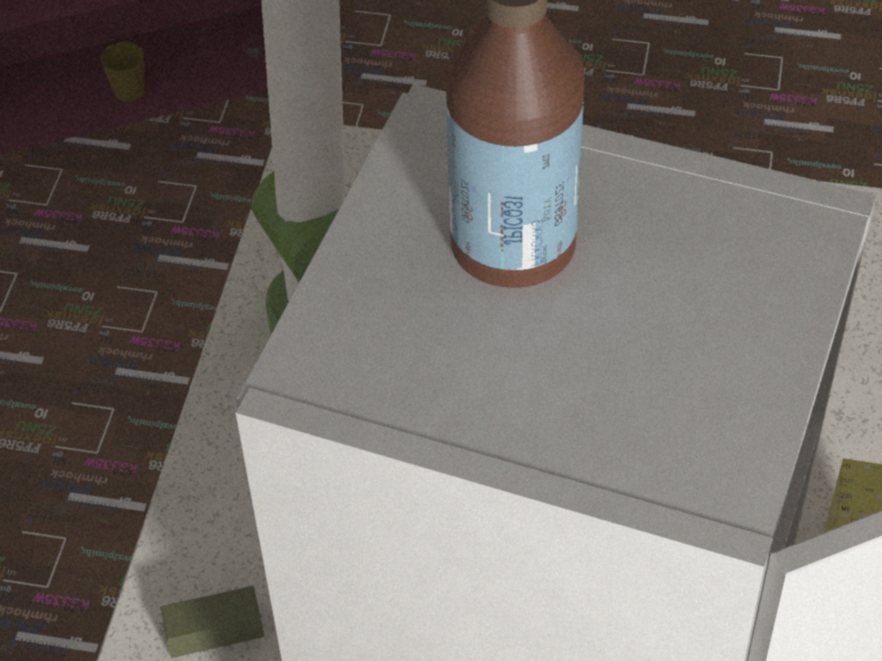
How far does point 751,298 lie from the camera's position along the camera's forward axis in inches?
38.64

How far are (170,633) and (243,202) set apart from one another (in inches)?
66.58

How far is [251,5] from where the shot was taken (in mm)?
3374

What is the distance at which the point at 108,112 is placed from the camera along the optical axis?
321.8 cm

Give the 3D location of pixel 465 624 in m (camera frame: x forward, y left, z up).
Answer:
(1.025, -0.013, -0.163)

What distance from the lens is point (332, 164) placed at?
152.0 centimetres

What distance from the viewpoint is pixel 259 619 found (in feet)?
4.843

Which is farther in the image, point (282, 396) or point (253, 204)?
point (253, 204)

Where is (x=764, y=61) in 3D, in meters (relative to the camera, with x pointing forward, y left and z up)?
(3.277, -0.573, 0.477)

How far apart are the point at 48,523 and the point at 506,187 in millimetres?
1906

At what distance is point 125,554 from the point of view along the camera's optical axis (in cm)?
266.5

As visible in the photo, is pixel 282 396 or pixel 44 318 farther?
pixel 44 318

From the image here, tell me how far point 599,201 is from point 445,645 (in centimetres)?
26.6

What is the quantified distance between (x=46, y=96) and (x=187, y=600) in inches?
75.97

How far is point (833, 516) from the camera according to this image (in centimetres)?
135.3

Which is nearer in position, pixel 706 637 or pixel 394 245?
pixel 706 637

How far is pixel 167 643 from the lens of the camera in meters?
1.468
